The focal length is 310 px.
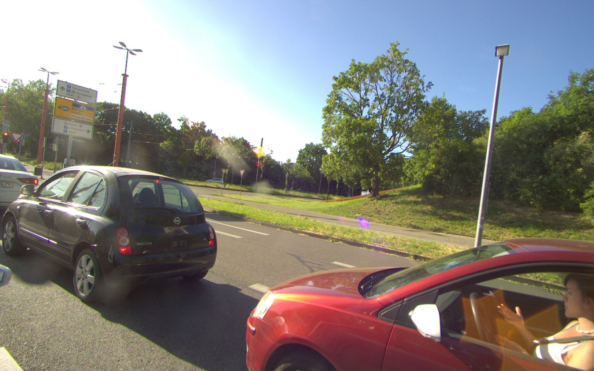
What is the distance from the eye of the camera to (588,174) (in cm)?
1609

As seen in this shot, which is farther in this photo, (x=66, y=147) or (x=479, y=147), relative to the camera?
(x=66, y=147)

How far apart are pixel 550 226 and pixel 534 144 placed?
6.19 meters

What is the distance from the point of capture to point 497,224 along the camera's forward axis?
15.7 m

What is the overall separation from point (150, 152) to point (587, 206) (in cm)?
6812

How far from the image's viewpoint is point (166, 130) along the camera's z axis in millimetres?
71855

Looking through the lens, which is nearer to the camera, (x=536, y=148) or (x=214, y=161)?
(x=536, y=148)

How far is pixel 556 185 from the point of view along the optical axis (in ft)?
54.2

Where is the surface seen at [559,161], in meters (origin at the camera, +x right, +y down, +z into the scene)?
(14.50, -1.72, 16.94)

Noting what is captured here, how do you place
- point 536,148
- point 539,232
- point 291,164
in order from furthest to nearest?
1. point 291,164
2. point 536,148
3. point 539,232

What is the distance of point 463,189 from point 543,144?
5.60 m

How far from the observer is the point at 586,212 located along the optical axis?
591 inches

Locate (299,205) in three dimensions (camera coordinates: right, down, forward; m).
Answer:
(0.13, 1.09, 29.34)

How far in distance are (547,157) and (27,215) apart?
22.3 metres

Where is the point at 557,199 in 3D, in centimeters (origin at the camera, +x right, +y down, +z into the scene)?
(1388, 29, 1634)

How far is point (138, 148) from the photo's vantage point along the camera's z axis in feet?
212

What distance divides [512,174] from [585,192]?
336 centimetres

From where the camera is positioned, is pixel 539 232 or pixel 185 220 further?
pixel 539 232

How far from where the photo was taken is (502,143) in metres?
18.8

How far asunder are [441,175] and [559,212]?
656cm

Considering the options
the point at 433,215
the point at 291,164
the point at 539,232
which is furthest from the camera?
the point at 291,164

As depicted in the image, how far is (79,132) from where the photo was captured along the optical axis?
20.4 metres

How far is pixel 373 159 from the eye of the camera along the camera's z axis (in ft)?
73.4
